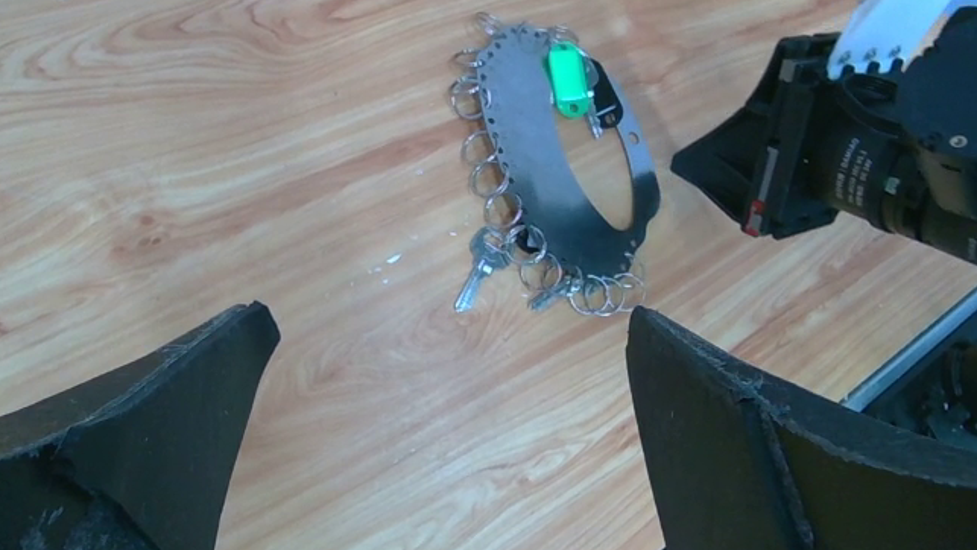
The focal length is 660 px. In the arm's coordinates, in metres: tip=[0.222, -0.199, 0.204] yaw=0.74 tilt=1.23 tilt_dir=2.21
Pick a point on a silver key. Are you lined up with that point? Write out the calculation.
Silver key: pixel (491, 257)
Going straight down, the gripper lands at: (324, 396)
Gap right in the image ~ 0.088 m
Gap up in the image ~ 0.081 m
Image right, in the arm's axes = (cos(yaw), sin(yaw)) = (cos(0.74), sin(0.74)) = (0.738, 0.674)
Image up, in the arm's axes = (-sin(yaw), cos(yaw)) = (-0.674, 0.738)
Move = gap right * image right + gap up * image up = 0.088 * (0.738, 0.674) + 0.081 * (-0.674, 0.738) = (0.010, 0.119) m
New position = tip + move = (0.222, -0.199) + (0.010, 0.119) = (0.232, -0.080) m
Distance to move = sqrt(0.010**2 + 0.119**2) = 0.119 m
Lined up (within 0.02 m)? 0.119 >= 0.02, so no
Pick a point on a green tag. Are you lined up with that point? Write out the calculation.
Green tag: pixel (572, 94)
Going straight down, the gripper lands at: (324, 396)
Gap right in the image ~ 0.139 m
Gap up in the image ~ 0.189 m
Image right, in the arm's axes = (cos(yaw), sin(yaw)) = (cos(0.74), sin(0.74)) = (0.738, 0.674)
Image up, in the arm's axes = (-sin(yaw), cos(yaw)) = (-0.674, 0.738)
Move = gap right * image right + gap up * image up = 0.139 * (0.738, 0.674) + 0.189 * (-0.674, 0.738) = (-0.025, 0.233) m
New position = tip + move = (0.222, -0.199) + (-0.025, 0.233) = (0.197, 0.034) m
Distance to move = sqrt((-0.025)**2 + 0.233**2) = 0.234 m
Lined up (within 0.02 m)? 0.234 >= 0.02, so no
